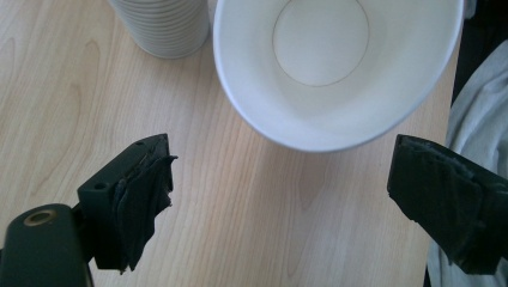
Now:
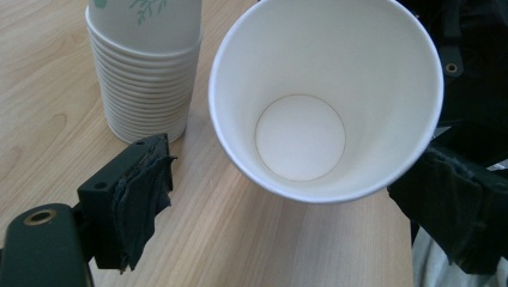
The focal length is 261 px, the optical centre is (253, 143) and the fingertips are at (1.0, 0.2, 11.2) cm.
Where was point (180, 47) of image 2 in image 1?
out of view
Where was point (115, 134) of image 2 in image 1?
[146, 51]
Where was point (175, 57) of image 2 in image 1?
out of view
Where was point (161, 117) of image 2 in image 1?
[179, 31]
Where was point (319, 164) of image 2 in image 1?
[339, 67]
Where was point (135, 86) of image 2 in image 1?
[146, 9]
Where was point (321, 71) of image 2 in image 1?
out of view
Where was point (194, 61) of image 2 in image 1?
out of view
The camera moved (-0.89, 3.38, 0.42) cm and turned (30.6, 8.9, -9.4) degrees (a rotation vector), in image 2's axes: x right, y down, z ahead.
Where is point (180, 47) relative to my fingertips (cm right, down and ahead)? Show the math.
In image 1: out of view, so can't triangulate
Estimated depth ≈ 16.5 cm
Right of the camera = (x - centre x) × depth / focal length = (180 - 253) × 16.5 / 261 = -4.6 cm
Down from the camera = (y - centre y) × depth / focal length = (47 - 143) × 16.5 / 261 = -6.1 cm
From the fingertips = (right, down, depth) - fingertips = (-4.6, -6.1, 16.5) - (1.0, 0.2, 11.2) = (-5.6, -6.3, 5.3) cm
If I closed now, would that point be between the fingertips? no
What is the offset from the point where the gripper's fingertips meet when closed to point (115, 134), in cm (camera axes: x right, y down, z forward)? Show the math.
In image 1: (146, 51)
Lens distortion: small
Corrected for the turn = (146, 51) rotated by (-30.6, -8.9, 9.4) degrees = (108, 173)
Disparity in y = 173 - 134 = 39 px
Pixels from centre = 173 - 143 = 30 px
Depth = (focal length × move down - pixels from centre × move ahead) / disparity = (261 × 3.38 - 30 × 0.42) / 39 = (882.18 - 12.6) / 39 = 869.58 / 39 = 22.3 cm
Right of the camera = (x - centre x) × depth / focal length = (115 - 253) × 22.3 / 261 = -11.8 cm
Down from the camera = (y - centre y) × depth / focal length = (134 - 143) × 22.3 / 261 = -0.8 cm
From the fingertips = (right, down, depth) - fingertips = (-11.8, -0.8, 22.3) - (1.0, 0.2, 11.2) = (-12.8, -1.0, 11.1) cm
If I closed now, would that point be between the fingertips? no
